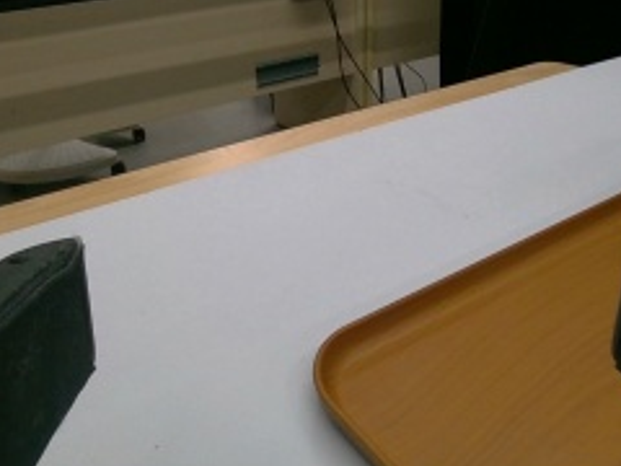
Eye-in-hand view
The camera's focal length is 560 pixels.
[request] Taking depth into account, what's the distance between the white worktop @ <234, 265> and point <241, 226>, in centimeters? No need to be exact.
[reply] Close to 5 cm.
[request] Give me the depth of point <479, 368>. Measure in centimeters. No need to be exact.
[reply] Approximately 24 cm.
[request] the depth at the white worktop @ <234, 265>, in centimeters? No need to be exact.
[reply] That's 33 cm.
